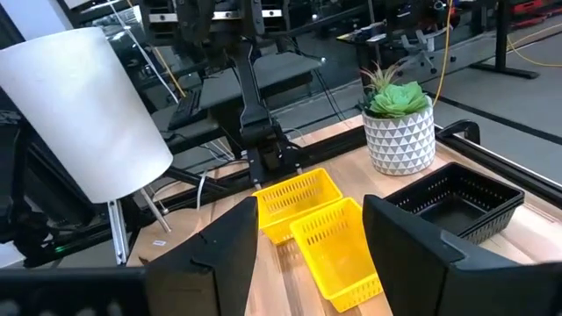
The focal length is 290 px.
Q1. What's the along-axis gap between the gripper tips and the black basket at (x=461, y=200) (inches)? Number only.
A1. 12.2

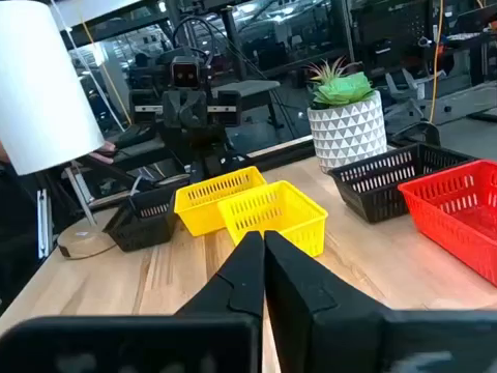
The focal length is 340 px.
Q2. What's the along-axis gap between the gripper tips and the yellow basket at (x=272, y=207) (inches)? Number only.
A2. 15.1

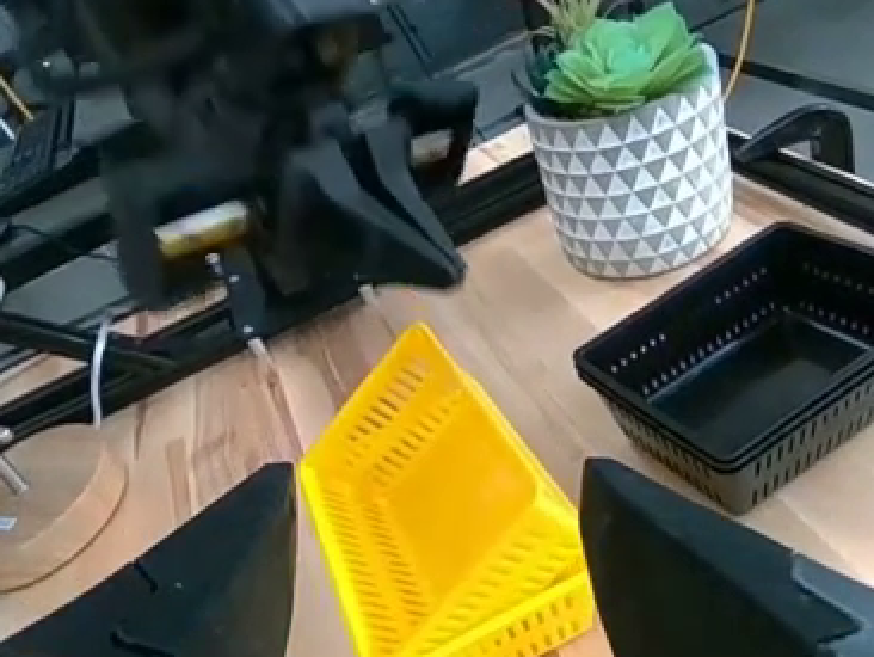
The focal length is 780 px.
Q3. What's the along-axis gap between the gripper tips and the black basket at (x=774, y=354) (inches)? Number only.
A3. 13.0

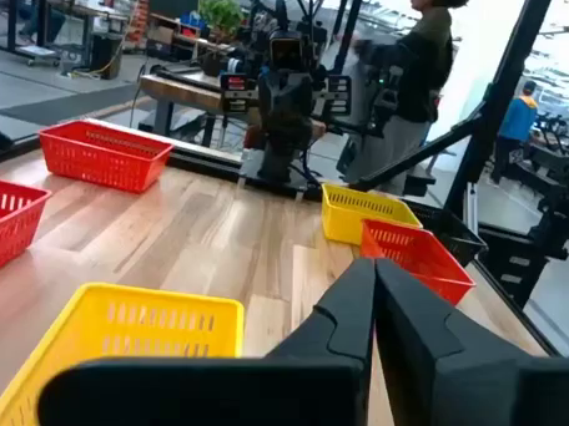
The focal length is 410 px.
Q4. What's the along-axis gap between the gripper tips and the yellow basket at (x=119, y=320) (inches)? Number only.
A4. 6.3

